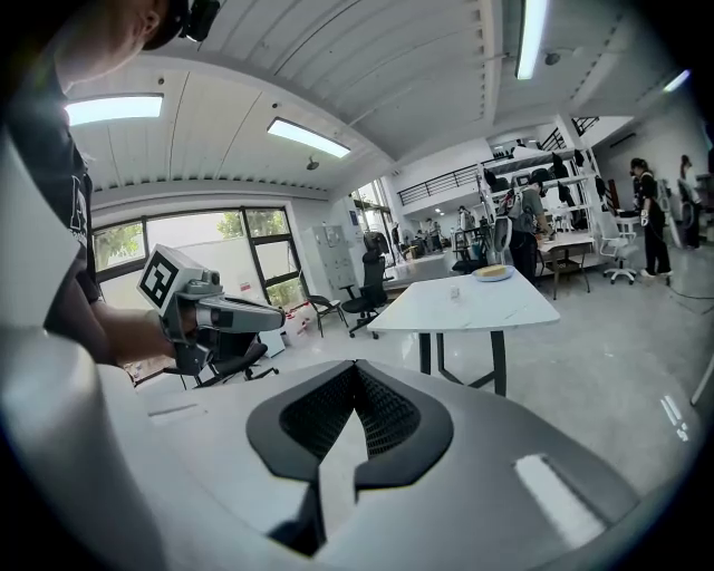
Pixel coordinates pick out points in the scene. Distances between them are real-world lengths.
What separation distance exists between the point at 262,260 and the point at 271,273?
310 mm

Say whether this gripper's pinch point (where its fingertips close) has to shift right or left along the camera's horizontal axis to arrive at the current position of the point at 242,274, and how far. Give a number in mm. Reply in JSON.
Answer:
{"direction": "left", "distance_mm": 1675}

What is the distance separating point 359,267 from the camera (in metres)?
4.799

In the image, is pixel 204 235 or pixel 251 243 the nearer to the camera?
pixel 204 235

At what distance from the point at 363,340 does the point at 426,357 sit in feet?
4.694

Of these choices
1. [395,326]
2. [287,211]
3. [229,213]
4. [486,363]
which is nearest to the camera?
[395,326]

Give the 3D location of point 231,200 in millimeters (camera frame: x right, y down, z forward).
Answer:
(-2130, -1323, 2272)

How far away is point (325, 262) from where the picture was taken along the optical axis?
3.217m

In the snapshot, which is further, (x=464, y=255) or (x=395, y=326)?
(x=464, y=255)

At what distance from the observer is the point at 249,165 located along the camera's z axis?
6.637 feet

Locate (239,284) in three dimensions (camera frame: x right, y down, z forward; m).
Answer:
(-1.716, 0.083, 2.124)

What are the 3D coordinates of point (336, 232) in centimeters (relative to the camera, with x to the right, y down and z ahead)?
(-49.0, -101.7, 357.4)

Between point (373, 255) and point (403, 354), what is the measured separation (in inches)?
55.14

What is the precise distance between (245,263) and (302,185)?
80.99 inches

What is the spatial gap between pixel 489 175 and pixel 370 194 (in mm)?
4091

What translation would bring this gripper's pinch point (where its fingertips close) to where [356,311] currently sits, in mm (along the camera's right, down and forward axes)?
(-24, 363, 2017)

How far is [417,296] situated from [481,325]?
0.486m

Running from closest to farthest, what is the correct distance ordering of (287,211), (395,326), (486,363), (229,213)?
1. (395,326)
2. (486,363)
3. (229,213)
4. (287,211)

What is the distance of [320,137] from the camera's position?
1603 millimetres

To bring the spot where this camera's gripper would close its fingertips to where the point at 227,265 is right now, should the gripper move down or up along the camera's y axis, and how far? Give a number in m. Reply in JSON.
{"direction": "up", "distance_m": 0.274}

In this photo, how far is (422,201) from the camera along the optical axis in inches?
236.15

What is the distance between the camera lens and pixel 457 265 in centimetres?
263.2

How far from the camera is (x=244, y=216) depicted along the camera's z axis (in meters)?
2.649

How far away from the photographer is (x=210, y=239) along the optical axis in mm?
2209

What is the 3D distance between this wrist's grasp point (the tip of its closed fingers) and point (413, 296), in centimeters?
92.0

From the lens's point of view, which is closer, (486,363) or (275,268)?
(486,363)

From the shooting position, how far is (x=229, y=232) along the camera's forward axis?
8.104ft
